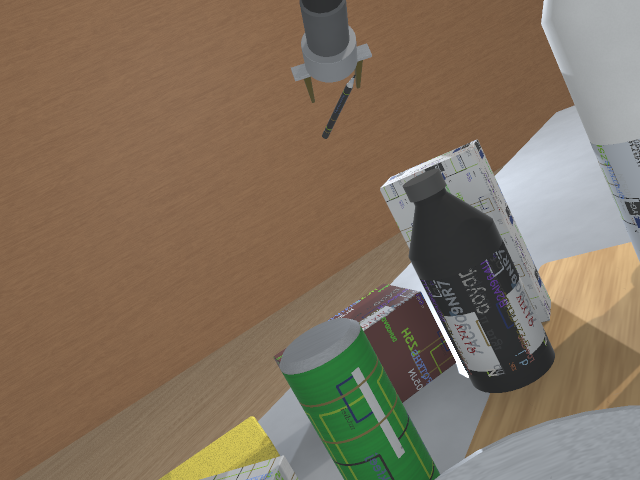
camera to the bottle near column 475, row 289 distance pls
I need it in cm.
Maybe 40.6 cm.

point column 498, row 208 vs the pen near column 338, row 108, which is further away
The more distant is the pen near column 338, row 108.

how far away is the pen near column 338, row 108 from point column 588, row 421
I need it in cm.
The distance is about 64.1 cm.

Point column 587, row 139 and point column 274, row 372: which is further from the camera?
Looks like point column 274, row 372.

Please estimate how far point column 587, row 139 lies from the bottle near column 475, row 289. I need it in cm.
Roughly 69.8 cm.

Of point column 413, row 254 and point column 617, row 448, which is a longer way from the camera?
Point column 413, row 254.

